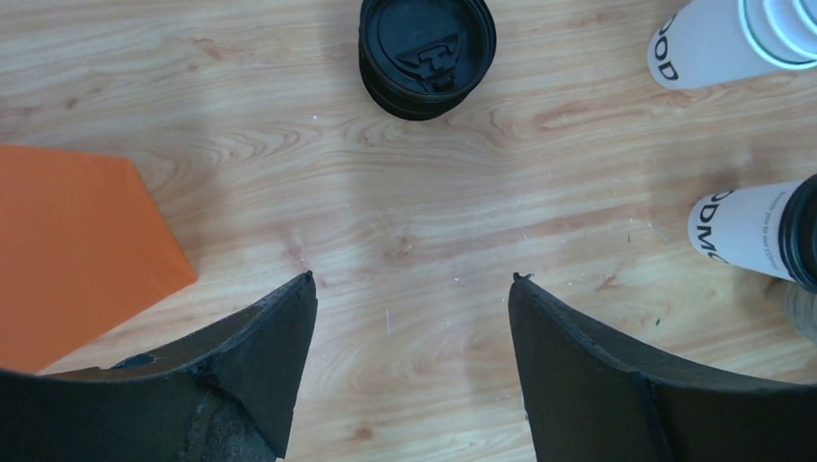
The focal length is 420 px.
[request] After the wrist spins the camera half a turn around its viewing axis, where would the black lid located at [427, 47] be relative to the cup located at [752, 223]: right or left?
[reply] Right.
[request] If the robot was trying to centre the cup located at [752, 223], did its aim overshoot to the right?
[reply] No.
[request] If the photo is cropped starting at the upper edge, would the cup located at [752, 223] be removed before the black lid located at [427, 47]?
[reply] No.
